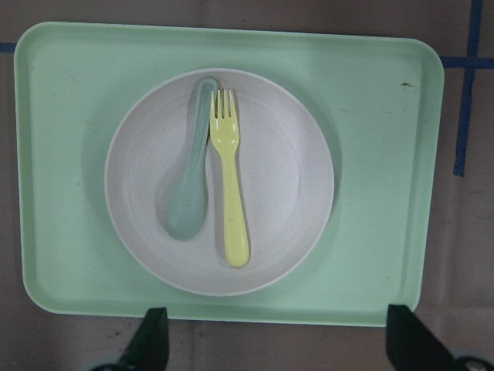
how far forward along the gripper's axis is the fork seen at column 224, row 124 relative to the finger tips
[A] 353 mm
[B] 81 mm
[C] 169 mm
[C]
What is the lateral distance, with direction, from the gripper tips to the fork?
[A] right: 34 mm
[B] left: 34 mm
[B]
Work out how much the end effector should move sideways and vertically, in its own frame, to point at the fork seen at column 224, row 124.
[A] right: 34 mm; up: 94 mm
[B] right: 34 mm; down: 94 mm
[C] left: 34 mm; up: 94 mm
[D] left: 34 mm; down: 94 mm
[C]
